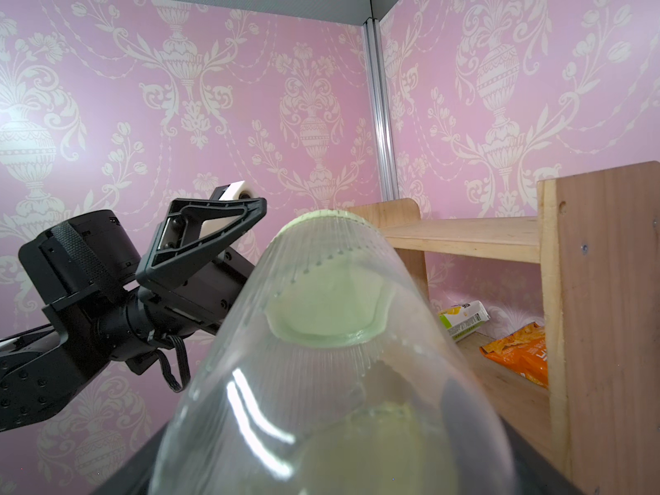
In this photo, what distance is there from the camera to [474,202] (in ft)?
1.945

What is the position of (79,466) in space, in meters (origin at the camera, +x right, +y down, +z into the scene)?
(-0.487, 0.395, 0.547)

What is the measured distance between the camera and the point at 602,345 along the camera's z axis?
0.824 ft

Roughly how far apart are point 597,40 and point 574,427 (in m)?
0.463

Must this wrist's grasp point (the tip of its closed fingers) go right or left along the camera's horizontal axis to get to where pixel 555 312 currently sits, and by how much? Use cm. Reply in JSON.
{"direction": "right", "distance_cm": 18.5}

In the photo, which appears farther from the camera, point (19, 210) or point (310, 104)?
point (310, 104)

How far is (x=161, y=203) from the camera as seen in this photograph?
580 millimetres

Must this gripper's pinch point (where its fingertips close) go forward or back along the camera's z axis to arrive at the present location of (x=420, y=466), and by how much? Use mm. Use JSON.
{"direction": "back", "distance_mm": 34}

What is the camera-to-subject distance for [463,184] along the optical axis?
1.993ft

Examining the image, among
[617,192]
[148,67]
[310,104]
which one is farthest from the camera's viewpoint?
[310,104]

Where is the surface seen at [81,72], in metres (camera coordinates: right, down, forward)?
(-0.462, -0.302, 0.510)

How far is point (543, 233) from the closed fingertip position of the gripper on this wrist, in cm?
22.4

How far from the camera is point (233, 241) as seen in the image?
183 millimetres

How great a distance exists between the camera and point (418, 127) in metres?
0.691

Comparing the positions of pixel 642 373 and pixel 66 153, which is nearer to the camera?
pixel 642 373

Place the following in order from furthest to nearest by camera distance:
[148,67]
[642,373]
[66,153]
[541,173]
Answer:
[148,67] > [66,153] > [541,173] > [642,373]

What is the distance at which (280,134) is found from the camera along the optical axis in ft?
2.229

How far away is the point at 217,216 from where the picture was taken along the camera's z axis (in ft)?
0.672

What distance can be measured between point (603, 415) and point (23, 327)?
2.746 ft

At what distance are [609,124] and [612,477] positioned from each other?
403 mm

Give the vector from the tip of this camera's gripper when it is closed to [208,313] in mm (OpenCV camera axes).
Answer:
(-92, -3, 114)

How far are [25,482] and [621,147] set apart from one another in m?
1.099

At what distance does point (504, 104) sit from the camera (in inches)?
19.80

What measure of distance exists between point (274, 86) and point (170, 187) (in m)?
0.327

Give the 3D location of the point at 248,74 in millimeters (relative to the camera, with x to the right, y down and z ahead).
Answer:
(-190, -374, 637)

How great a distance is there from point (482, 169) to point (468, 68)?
19.0 cm

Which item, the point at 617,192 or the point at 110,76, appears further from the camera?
the point at 110,76
